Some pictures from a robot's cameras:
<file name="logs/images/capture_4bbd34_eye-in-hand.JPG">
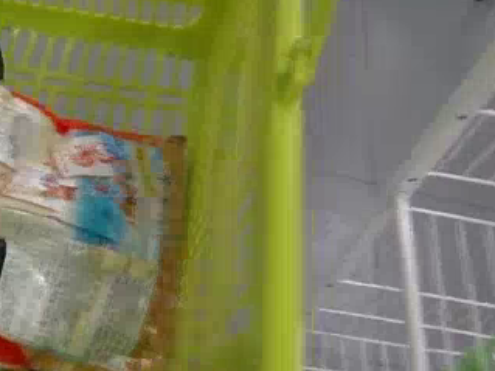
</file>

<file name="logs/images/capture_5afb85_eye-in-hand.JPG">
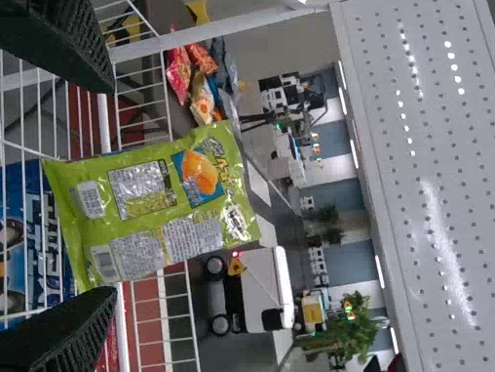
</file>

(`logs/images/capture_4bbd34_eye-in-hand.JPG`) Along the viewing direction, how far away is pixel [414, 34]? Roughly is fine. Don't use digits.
one hundred seventy-eight centimetres

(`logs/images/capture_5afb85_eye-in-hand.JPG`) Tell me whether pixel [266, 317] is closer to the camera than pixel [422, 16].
no

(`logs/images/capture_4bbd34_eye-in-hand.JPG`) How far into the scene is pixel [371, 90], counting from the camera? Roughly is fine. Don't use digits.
one hundred sixty-two centimetres

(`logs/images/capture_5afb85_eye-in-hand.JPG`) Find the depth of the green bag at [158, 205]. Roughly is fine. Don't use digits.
forty-four centimetres

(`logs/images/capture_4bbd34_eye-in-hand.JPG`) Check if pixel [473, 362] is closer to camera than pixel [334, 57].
yes

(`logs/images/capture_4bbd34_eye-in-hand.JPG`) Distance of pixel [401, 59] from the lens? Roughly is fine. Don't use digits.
one hundred seventy-one centimetres

